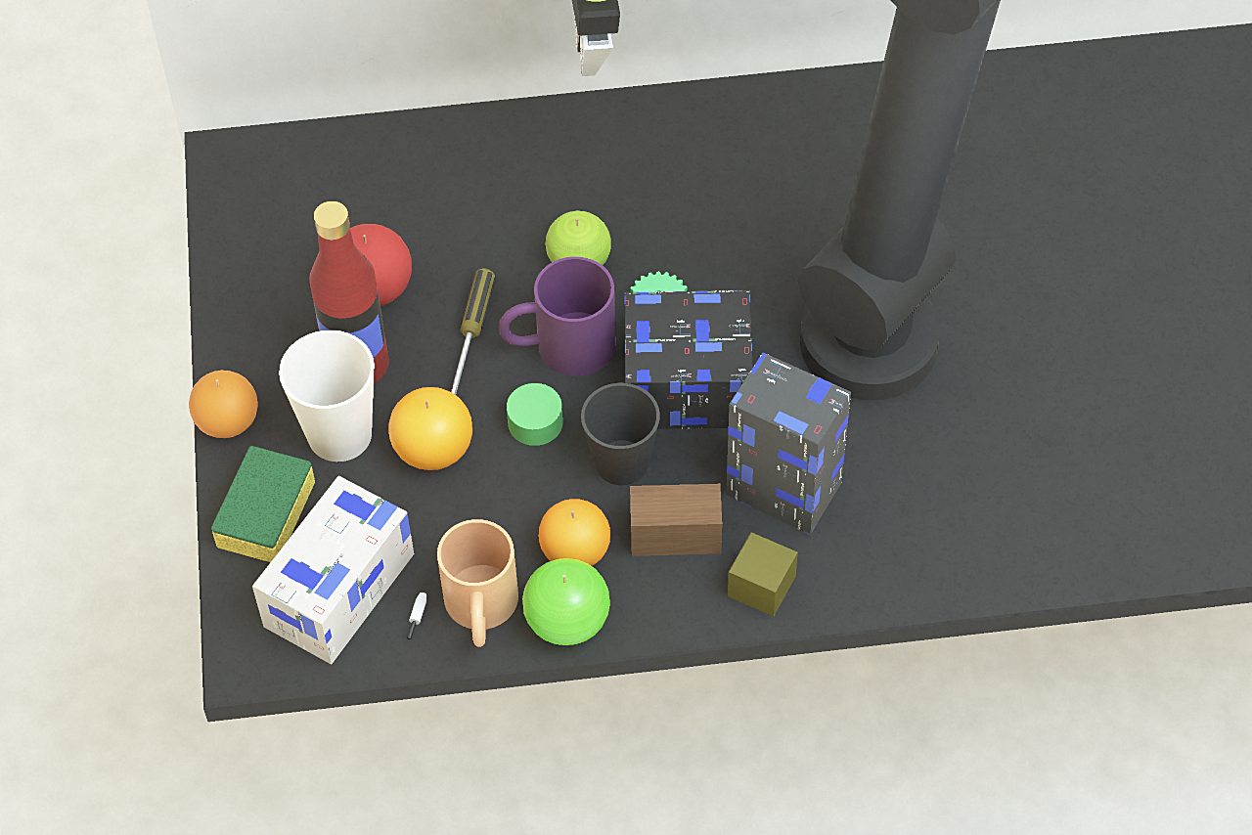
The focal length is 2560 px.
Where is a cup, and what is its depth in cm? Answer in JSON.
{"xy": [620, 431], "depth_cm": 238.5}
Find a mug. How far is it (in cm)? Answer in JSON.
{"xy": [569, 317], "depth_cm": 247.3}
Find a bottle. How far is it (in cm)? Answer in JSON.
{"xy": [346, 285], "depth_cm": 231.0}
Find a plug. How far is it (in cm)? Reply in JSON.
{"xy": [417, 612], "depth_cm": 229.1}
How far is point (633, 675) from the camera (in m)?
3.203
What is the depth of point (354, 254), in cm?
230.2
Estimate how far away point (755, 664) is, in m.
3.209
